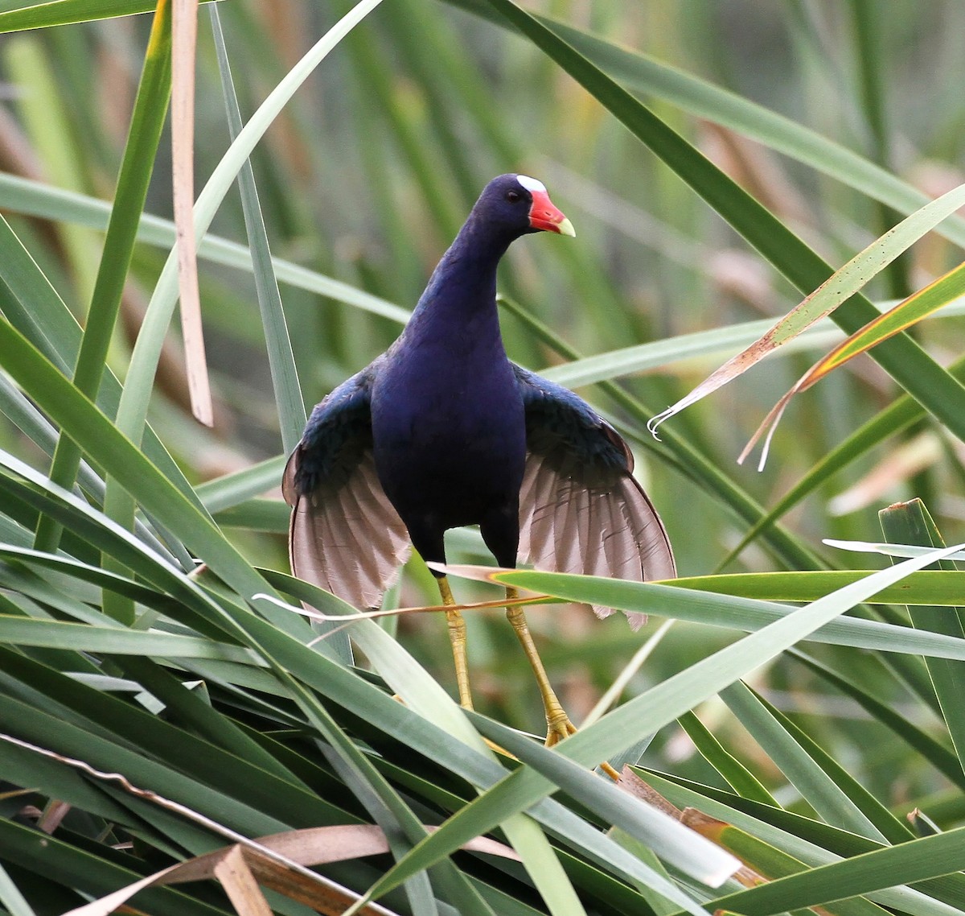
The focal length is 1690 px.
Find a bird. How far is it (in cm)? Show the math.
Location: (468, 452)
Edge pixels: (472, 707), (483, 189)
Apparent size = sqrt((483 - 472)^2 + (707 - 189)^2) = 518 px
Physical size: about 30.0 cm
Distance = focal length * physical size / apparent size = 1690 * 30.0 / 518 = 97.9 cm
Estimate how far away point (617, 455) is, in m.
1.006
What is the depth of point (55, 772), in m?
0.727
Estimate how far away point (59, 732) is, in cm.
72.9
